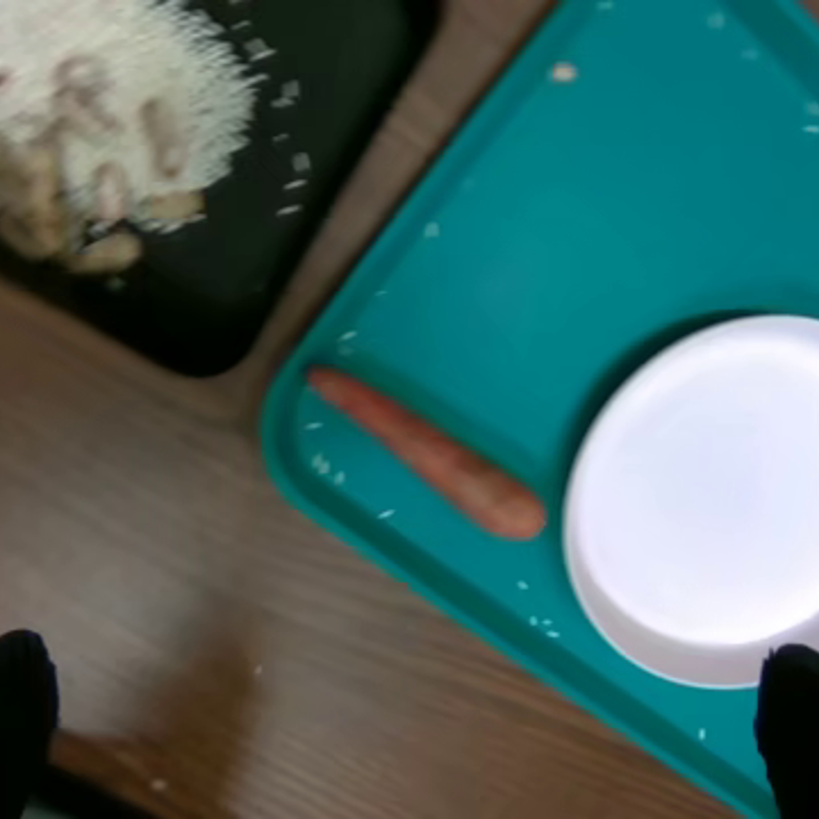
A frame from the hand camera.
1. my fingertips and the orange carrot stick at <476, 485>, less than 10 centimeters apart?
no
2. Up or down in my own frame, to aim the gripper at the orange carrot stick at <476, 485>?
Move the gripper down.
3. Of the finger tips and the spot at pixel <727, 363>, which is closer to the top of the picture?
The spot at pixel <727, 363> is closer to the top edge than the finger tips.
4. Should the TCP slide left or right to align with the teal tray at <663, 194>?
The teal tray at <663, 194>? right.
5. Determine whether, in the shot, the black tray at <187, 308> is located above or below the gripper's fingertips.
The black tray at <187, 308> appears above the gripper's fingertips in the shot.
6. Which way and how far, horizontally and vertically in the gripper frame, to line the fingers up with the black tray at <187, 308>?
Go 9.6 centimeters to the left and 2.9 centimeters down.
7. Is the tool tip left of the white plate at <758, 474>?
yes
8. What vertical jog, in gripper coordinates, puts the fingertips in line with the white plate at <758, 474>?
Move 11.6 centimeters down.
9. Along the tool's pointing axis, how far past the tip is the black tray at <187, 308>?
Still 23.7 centimeters.
